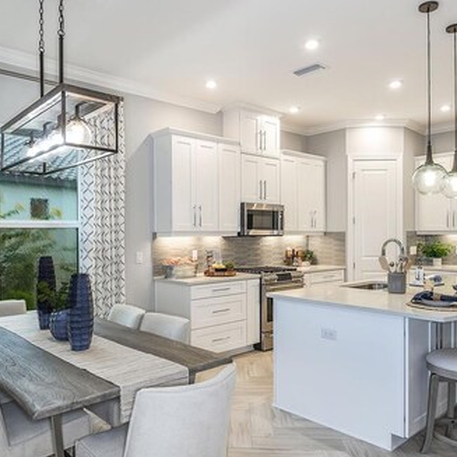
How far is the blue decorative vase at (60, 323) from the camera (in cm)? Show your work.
Opposite edges: (59, 310), (59, 341)
True size ≈ 17.0 cm
Size in the image = 341 - 310 = 31 px
Focal length ≈ 450 px
Distance = focal length × true size / size in the image = 450 × 17.0 / 31 = 246.8 cm
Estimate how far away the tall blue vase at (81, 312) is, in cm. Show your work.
Opposite edges: (80, 272), (80, 351)
True size ≈ 40.2 cm
Size in the image = 351 - 272 = 79 px
Distance = focal length × true size / size in the image = 450 × 40.2 / 79 = 229.0 cm
